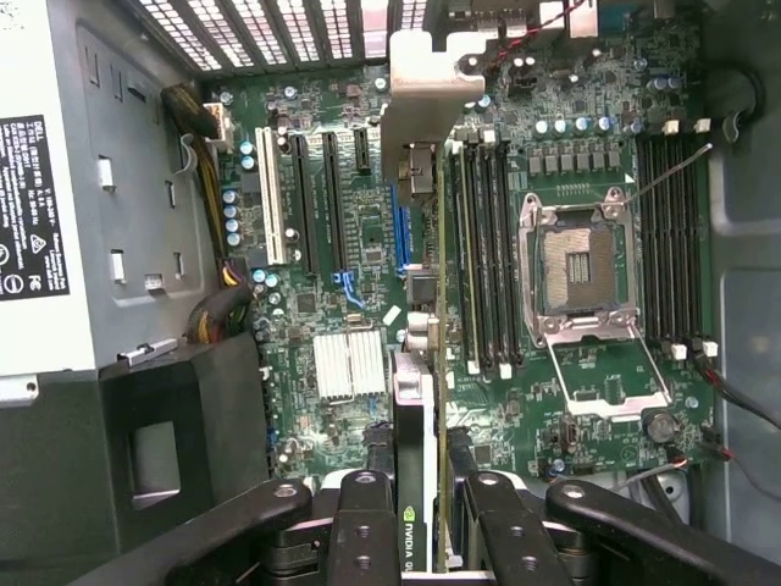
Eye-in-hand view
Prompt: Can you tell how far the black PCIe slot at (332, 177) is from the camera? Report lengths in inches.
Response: Approx. 12.3 inches.

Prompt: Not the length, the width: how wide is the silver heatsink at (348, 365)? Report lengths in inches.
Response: Approx. 1.7 inches.

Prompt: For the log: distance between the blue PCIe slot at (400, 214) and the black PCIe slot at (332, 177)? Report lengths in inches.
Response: Approx. 2.0 inches.

